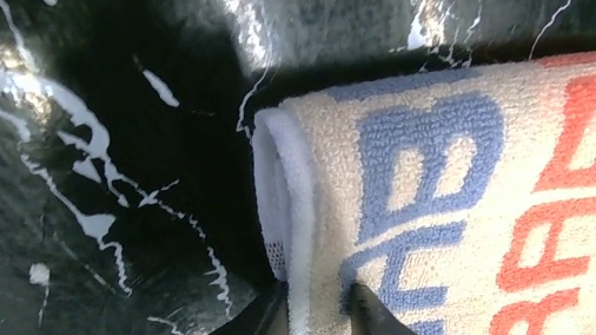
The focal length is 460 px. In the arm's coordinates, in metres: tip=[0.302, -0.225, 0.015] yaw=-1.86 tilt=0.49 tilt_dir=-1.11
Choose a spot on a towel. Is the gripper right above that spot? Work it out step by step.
Towel: pixel (512, 202)
Going straight down, the gripper lands at: (316, 296)
Offset right in the image: about 0.061 m
Offset up in the image: about 0.030 m
Image right, in the arm's axes = (cos(yaw), sin(yaw)) = (cos(-1.86), sin(-1.86)) = (-0.285, -0.958)
Image up, in the arm's axes = (-sin(yaw), cos(yaw)) = (0.958, -0.285)
Move = offset right * image right + offset up * image up = 0.061 * (-0.285, -0.958) + 0.030 * (0.958, -0.285) = (0.011, -0.067) m
Target = tip + move = (0.302, -0.225) + (0.011, -0.067) = (0.313, -0.292) m
Distance to move = sqrt(0.011^2 + (-0.067)^2) = 0.068 m
Lined up (within 0.02 m)? 0.068 >= 0.02, so no
